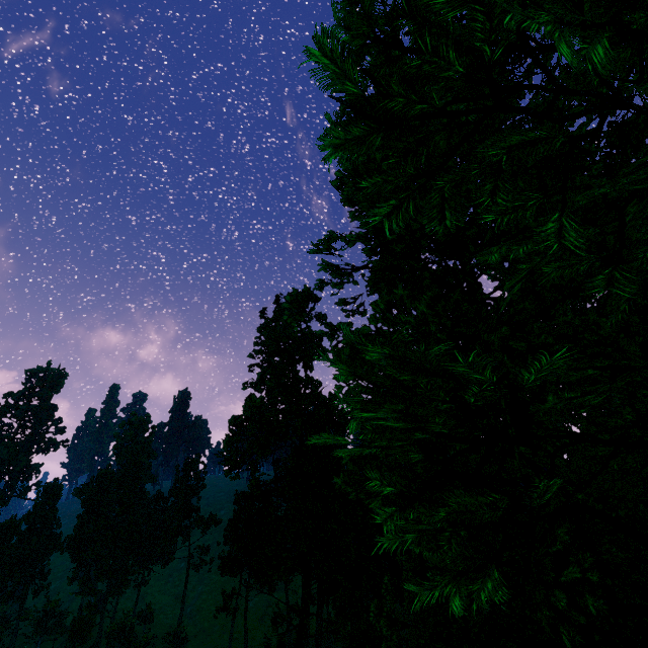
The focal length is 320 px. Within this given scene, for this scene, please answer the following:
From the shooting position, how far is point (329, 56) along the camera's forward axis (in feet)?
7.41

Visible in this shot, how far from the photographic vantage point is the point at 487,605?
2207 millimetres

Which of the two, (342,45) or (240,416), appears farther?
(240,416)

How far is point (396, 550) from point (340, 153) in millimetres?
10913

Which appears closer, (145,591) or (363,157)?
(363,157)

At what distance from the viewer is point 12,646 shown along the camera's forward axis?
56.3 m

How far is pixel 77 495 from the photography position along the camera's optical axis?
6925 centimetres

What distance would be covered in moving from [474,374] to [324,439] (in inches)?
60.5

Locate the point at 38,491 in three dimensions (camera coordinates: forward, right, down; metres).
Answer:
(69.25, -60.92, 35.82)

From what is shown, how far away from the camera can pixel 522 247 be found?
3.25 meters

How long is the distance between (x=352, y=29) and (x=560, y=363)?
117 inches

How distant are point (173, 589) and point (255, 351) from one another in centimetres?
7028

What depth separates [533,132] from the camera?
2.12m

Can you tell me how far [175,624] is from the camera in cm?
6272

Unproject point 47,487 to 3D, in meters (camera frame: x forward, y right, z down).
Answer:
(67.12, -57.37, 33.88)

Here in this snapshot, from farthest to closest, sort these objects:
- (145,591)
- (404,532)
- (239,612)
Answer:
(145,591) → (239,612) → (404,532)

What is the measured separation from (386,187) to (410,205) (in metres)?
0.29

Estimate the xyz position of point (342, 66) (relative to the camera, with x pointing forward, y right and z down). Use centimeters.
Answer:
(230, 13, -183)

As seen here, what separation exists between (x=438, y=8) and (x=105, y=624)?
328 ft

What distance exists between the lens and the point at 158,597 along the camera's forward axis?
72250 mm

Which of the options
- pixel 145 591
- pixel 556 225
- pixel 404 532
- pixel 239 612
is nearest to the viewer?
pixel 556 225

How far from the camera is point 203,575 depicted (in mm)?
79125

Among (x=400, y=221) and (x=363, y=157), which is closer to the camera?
(x=400, y=221)
